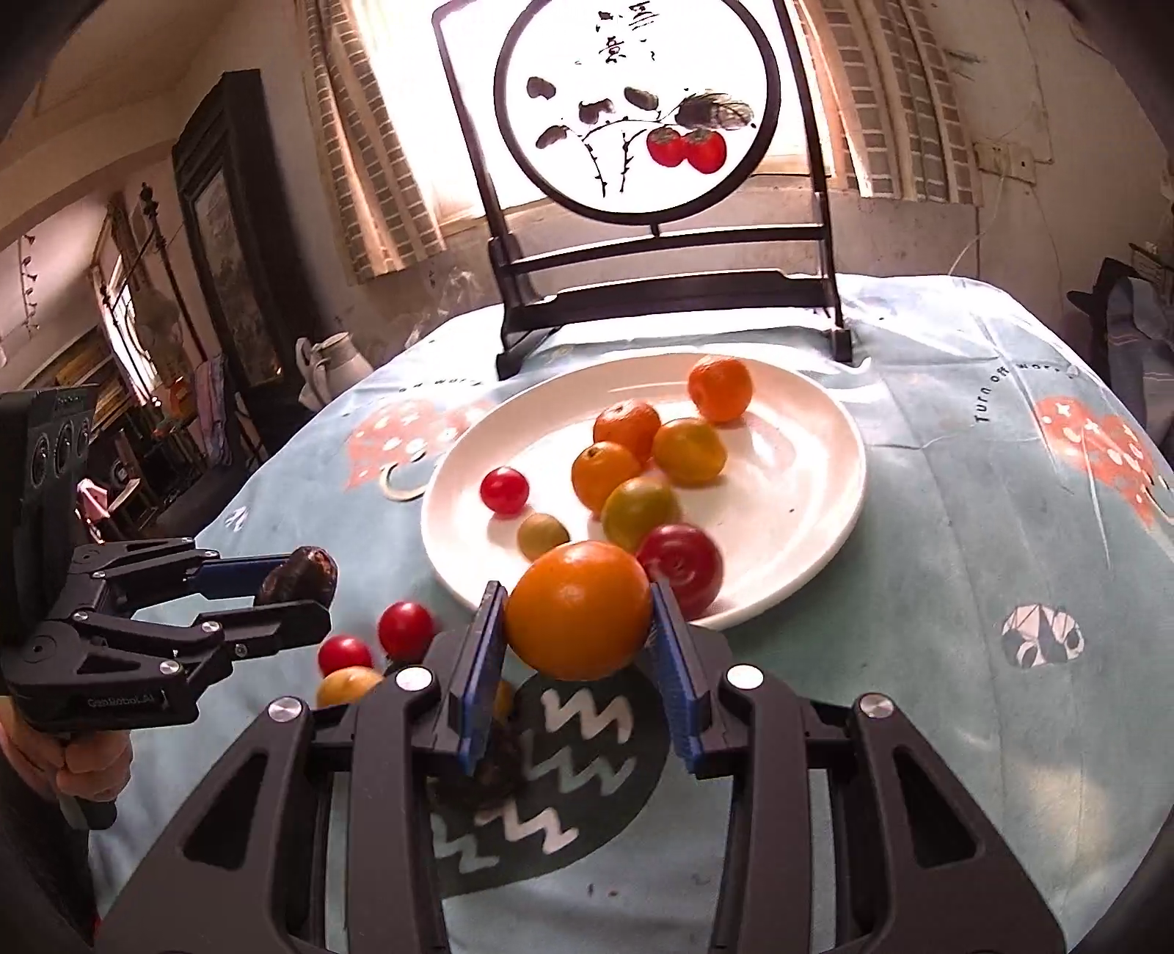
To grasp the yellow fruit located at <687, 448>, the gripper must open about 4 centimetres.
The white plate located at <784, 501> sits 23 centimetres from the camera.
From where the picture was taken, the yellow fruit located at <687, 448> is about 24 centimetres away.
